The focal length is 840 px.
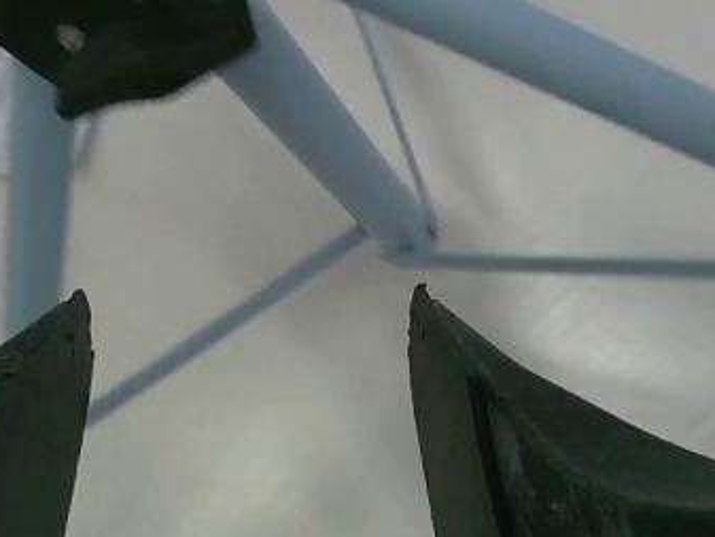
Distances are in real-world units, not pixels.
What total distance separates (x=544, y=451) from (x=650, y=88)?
0.09m

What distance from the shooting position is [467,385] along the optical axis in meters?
0.10

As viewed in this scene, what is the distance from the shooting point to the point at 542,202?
33.2cm

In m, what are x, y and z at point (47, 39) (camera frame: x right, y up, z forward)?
(-0.053, 0.039, 0.136)

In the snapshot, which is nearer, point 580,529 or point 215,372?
point 580,529

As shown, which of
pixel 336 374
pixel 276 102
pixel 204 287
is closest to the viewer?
pixel 276 102

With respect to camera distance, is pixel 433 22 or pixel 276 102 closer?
pixel 433 22

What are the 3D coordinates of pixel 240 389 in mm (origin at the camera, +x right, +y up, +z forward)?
(-50, -51, 353)

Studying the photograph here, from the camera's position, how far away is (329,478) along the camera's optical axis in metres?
0.33

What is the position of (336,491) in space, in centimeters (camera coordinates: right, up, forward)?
(-0.9, -8.4, 32.4)

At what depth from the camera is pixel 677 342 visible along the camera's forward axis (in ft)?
0.98

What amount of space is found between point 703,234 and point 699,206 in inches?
0.42

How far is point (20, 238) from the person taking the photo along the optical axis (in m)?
0.17

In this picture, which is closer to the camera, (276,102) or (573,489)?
(573,489)

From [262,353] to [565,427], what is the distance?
0.27 m

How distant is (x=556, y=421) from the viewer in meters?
0.09

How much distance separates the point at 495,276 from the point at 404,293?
0.04m

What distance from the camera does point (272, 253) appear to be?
369mm

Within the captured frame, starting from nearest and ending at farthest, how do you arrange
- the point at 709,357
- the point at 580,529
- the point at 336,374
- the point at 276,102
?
the point at 580,529 < the point at 276,102 < the point at 709,357 < the point at 336,374

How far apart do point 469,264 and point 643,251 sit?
2.51 inches

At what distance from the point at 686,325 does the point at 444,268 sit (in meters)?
0.09

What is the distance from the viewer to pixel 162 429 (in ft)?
1.18

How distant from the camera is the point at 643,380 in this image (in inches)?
11.73
